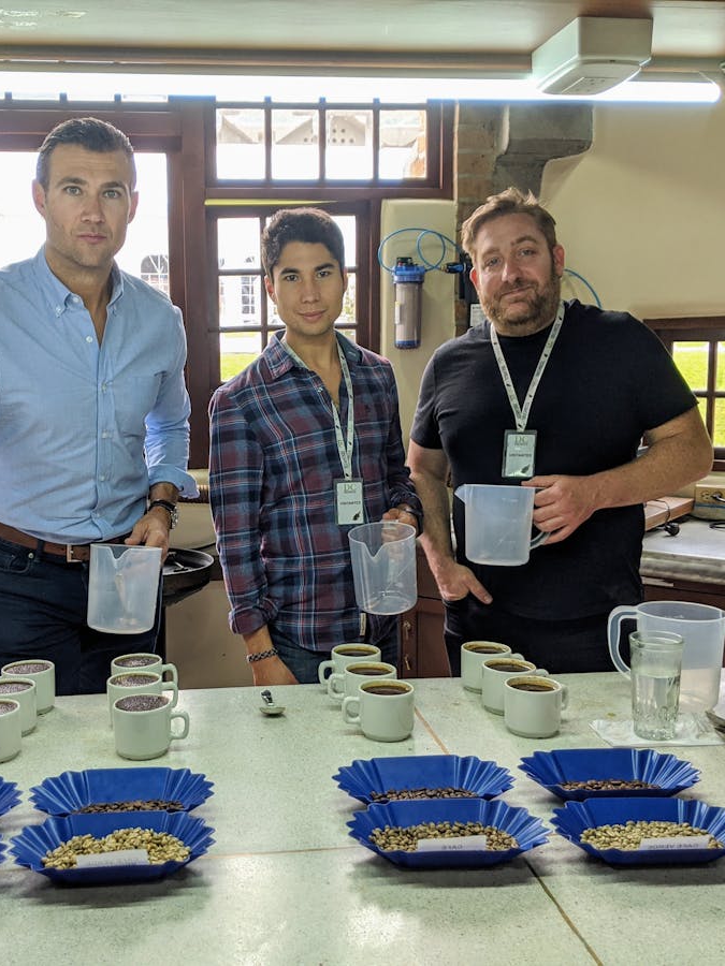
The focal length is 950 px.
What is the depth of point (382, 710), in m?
1.559
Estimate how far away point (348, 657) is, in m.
1.835
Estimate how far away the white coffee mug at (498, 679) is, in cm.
170.3
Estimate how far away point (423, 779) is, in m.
1.348
